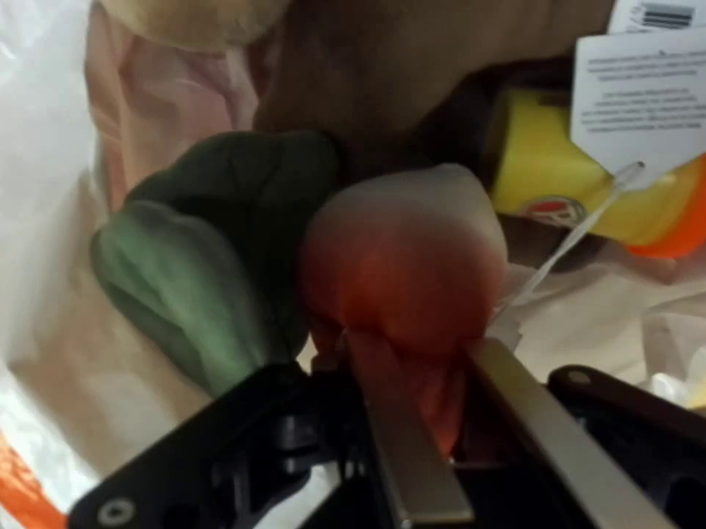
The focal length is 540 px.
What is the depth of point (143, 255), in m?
0.14
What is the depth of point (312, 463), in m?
0.12
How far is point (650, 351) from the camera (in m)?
0.20
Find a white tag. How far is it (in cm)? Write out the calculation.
Pixel: (648, 105)
Edge pixels: (646, 187), (651, 32)
Apparent size = sqrt((651 - 646)^2 + (187 - 32)^2) = 155 px
Actual size: about 4.3 cm
Depth = focal length * actual size / apparent size = 540 * 4.3 / 155 = 15.0 cm
